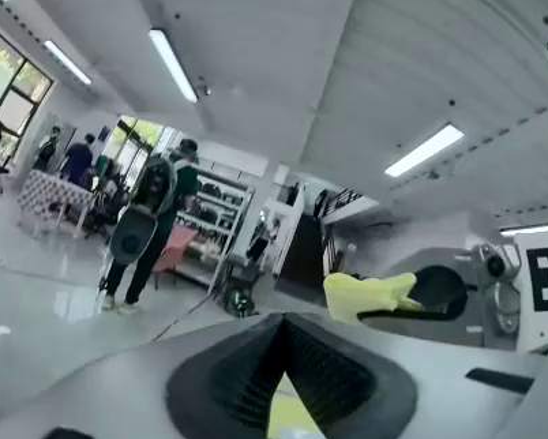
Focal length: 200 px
What is the distance between the camera and pixel [203, 79] in metres? No need to be exact. Number only. 2.5
For this image, determine the depth of pixel [239, 37]. (in metres) No need to be exact. Number only. 1.7
Measured from the camera, is pixel [455, 164] farther than pixel [338, 68]? Reply YES or NO. YES.
Tell me: pixel [221, 217] or pixel [387, 77], which is nearer the camera? pixel [387, 77]
How far into the scene is pixel [381, 141], counting from the camera in metres? No need to be exact. Number only. 2.5
Between pixel [387, 77] and pixel [338, 68], how far is it in metres? No need to be exact. Number only. 0.5
